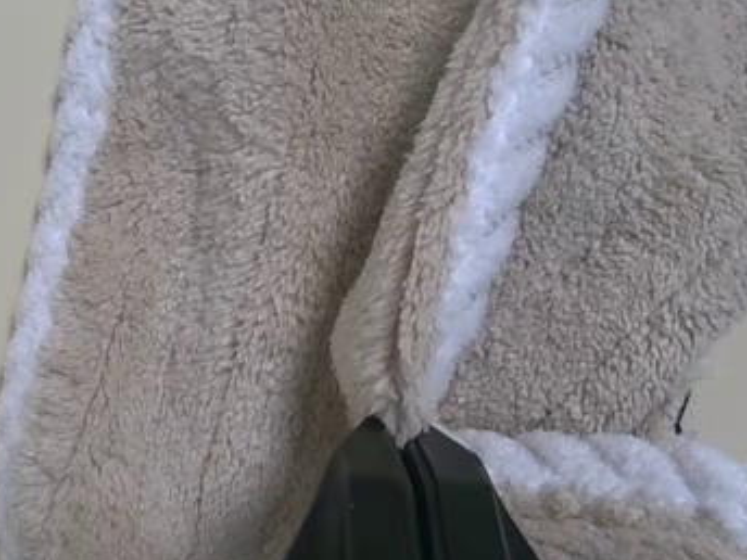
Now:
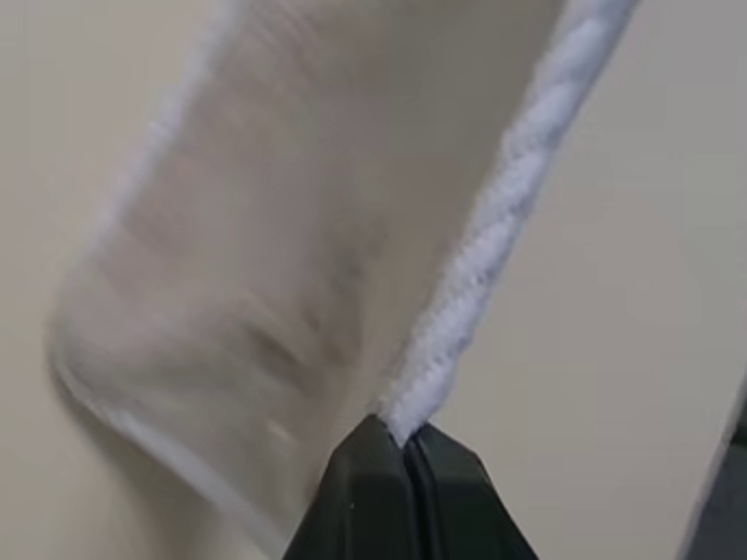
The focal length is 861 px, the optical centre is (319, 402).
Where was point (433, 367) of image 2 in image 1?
moved
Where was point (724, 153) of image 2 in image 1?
out of view
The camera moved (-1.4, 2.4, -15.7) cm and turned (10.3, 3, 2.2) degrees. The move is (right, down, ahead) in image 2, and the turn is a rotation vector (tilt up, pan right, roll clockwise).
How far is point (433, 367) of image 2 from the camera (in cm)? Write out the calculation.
In image 1: it moved, so can't triangulate
Depth ≈ 12.3 cm
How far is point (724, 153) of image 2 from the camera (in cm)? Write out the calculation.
In image 1: out of view, so can't triangulate
Depth ≈ 29.5 cm
